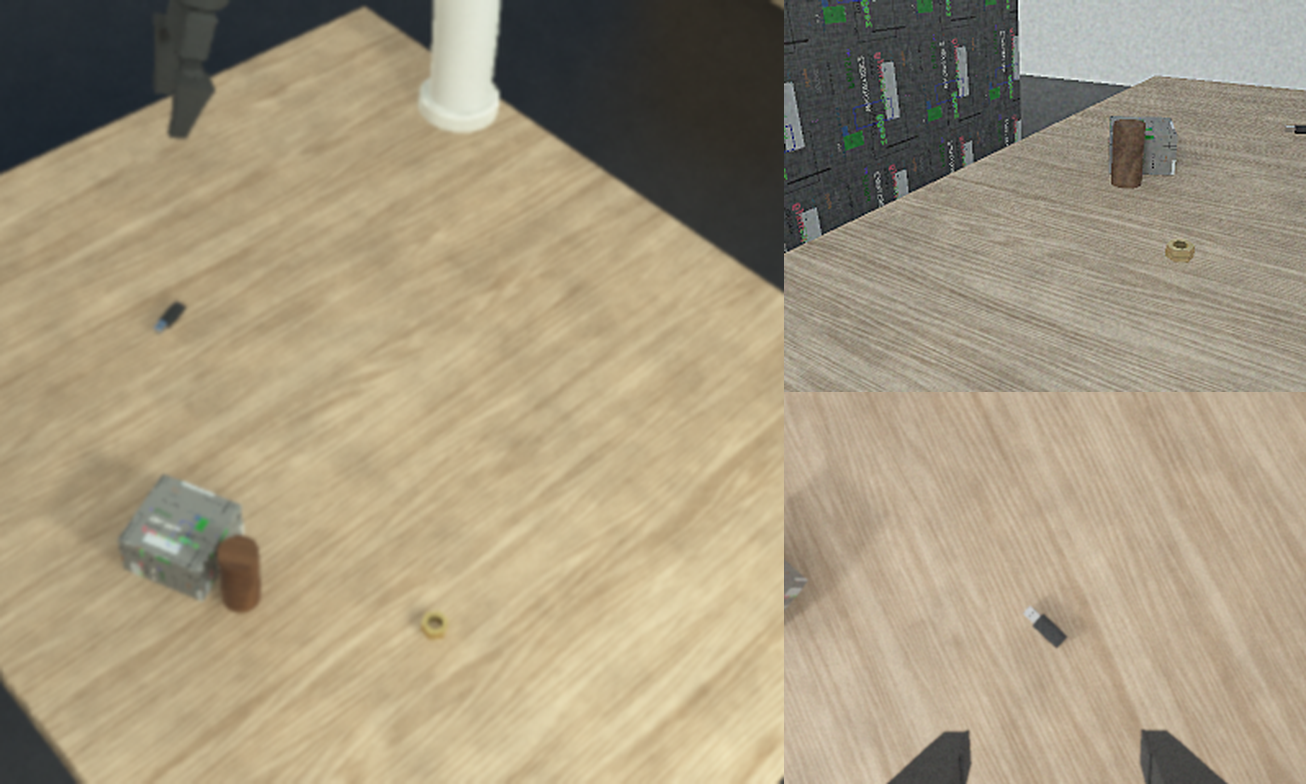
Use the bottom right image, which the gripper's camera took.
- forward distance from the jaw tips along the gripper's axis to the plug: 20.7 centimeters
- TCP lateral offset to the plug: left 0.7 centimeters
